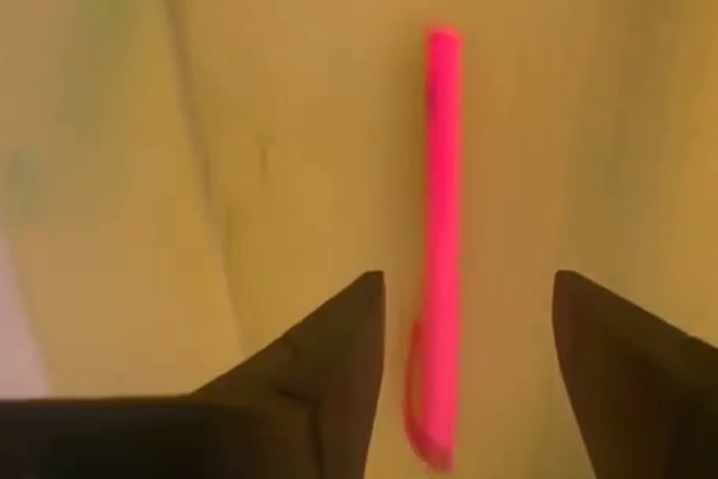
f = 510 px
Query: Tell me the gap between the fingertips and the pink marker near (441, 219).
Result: Approx. 4.8 centimeters.
